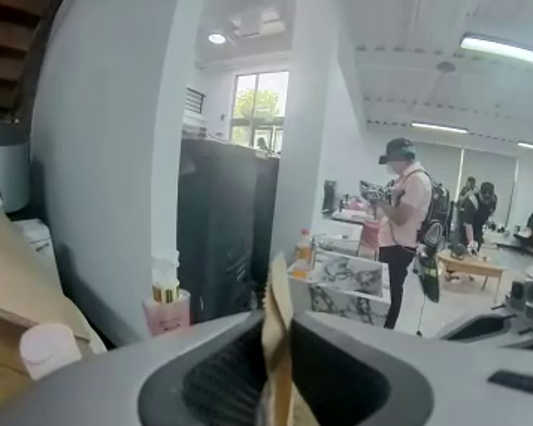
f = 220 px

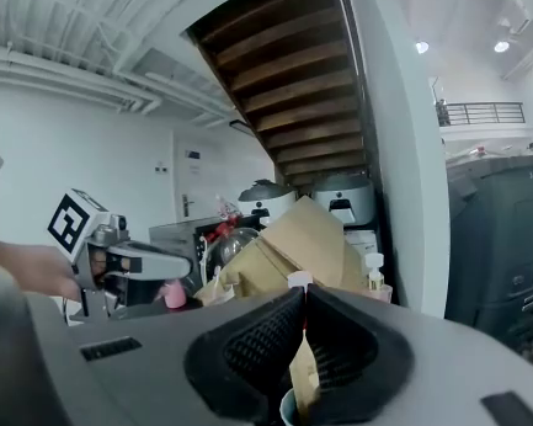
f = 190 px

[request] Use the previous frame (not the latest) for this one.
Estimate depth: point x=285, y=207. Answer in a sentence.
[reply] The camera is 1.35 m from point x=285, y=207.
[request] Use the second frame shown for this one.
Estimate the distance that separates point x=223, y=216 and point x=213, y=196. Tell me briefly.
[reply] 1.97 m or so.
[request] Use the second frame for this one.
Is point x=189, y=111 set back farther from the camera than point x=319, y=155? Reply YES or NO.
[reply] YES
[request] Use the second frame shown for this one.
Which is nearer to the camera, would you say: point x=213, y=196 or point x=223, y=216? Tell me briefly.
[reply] Point x=223, y=216.
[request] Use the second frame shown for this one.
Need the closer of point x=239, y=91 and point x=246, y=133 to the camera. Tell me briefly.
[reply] point x=239, y=91
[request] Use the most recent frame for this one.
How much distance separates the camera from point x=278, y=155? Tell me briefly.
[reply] Roughly 2.42 m from the viewpoint.
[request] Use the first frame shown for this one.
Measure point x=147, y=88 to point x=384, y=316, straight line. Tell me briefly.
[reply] Best guess: 1.12 m.
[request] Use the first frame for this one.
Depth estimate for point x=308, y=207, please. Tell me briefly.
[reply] Estimated at 1.29 m.
